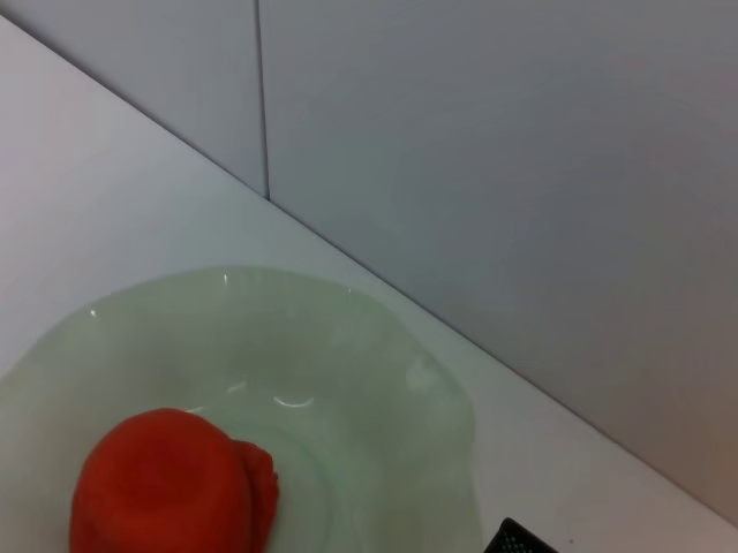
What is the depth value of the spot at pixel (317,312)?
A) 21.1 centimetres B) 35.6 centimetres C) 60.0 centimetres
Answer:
B
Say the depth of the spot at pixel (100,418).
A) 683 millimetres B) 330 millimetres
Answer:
B
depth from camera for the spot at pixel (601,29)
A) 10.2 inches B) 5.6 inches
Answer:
A
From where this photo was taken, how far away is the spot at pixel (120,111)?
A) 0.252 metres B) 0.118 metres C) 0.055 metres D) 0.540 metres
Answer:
D
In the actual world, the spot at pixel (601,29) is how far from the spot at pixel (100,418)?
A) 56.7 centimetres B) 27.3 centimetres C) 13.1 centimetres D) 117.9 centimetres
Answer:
B
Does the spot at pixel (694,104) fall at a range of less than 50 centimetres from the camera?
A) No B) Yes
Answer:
B
